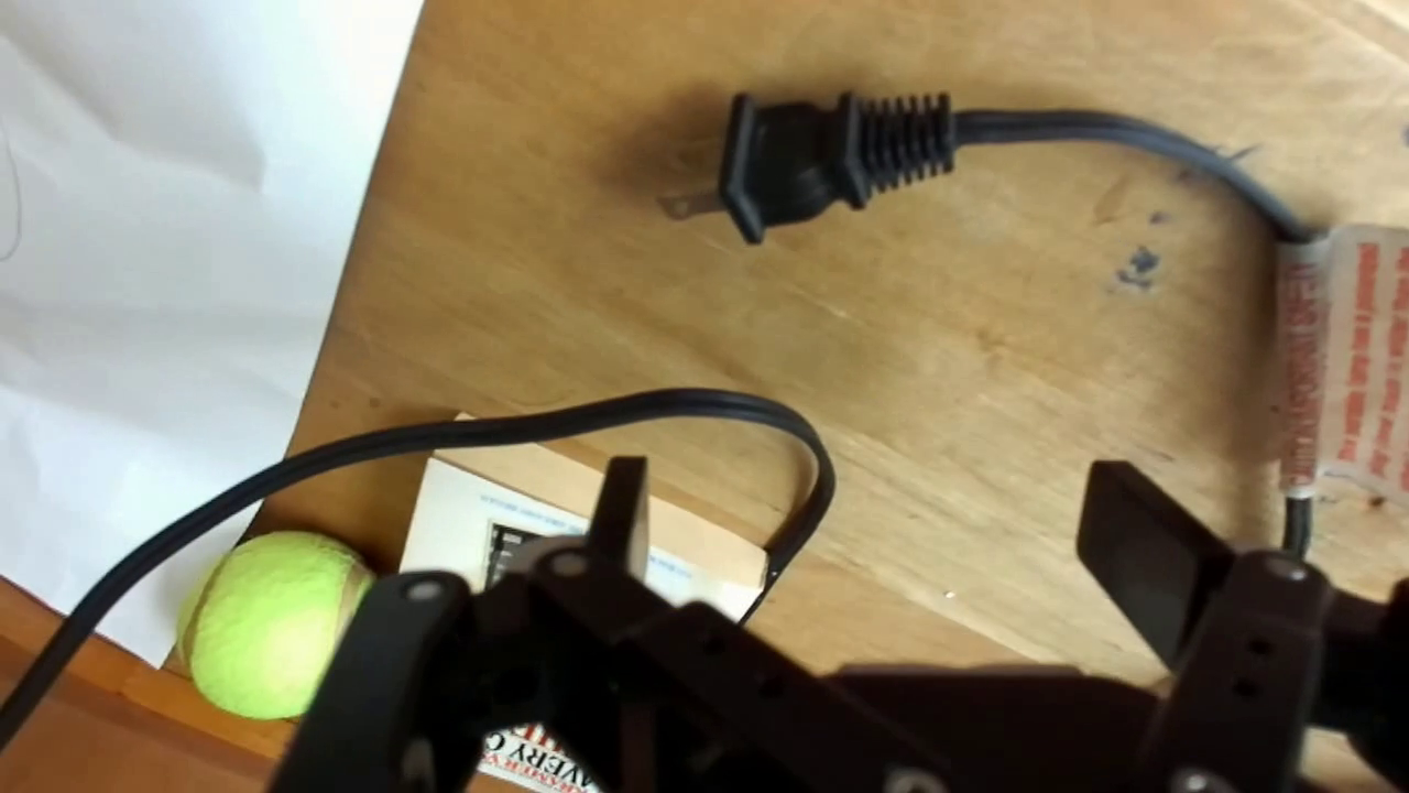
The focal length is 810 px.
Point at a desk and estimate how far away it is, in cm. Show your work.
Location: (935, 354)
Edges: (326, 341), (1270, 341)
Size in the image = 1270 - 326 = 944 px
Physical size ≈ 24.3 cm
Distance from the camera = focal length · physical size / size in the image = 810 · 24.3 / 944 = 20.9 cm
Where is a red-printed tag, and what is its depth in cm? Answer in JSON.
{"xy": [1304, 362], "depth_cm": 17.1}
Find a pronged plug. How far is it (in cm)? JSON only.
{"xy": [799, 165], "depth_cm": 15.2}
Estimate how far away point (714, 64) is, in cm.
16.5
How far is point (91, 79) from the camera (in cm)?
19.3
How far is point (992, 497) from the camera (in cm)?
22.0
